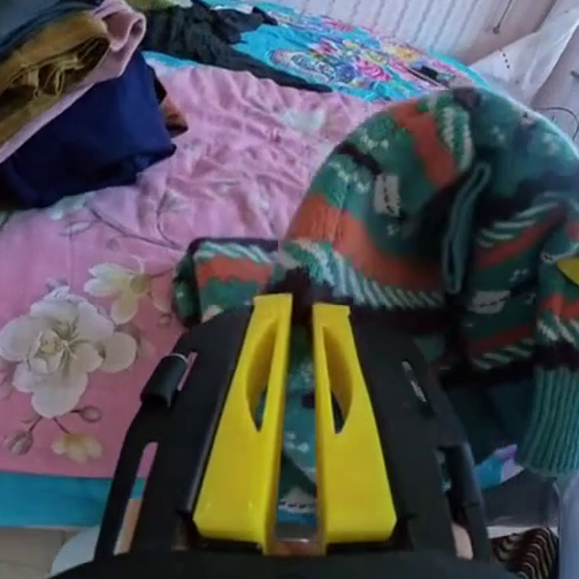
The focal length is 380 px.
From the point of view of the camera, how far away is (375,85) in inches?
47.04

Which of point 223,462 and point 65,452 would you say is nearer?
point 223,462

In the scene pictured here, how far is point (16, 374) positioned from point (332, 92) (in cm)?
102.5

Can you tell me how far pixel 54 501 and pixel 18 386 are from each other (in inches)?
5.19

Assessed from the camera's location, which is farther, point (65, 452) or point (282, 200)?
point (282, 200)

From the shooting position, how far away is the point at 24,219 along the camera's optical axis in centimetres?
45.4

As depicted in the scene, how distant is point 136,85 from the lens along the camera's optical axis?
486mm

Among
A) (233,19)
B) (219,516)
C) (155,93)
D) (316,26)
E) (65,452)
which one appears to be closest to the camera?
(219,516)

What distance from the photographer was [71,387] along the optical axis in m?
0.355

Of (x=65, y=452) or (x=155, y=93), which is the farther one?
(x=155, y=93)

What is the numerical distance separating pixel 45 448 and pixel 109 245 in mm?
264

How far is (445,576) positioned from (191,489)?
0.048 metres

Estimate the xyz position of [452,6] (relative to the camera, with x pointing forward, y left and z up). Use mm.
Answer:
(1849, -996, 1779)

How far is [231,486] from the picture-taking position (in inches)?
2.60

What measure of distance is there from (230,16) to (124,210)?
1.194 m

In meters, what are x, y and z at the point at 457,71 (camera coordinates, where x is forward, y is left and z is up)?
(1.823, -0.942, 1.242)

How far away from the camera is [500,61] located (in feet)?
6.359

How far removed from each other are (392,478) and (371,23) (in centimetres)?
256.3

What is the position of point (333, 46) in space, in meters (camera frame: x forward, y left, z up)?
(1.435, -0.183, 1.046)

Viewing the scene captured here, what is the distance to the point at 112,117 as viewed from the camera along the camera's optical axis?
1.481ft

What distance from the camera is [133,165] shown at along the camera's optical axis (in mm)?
507

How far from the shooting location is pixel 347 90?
1.088 meters

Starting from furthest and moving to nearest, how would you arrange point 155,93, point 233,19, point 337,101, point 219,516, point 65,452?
point 233,19
point 337,101
point 155,93
point 65,452
point 219,516
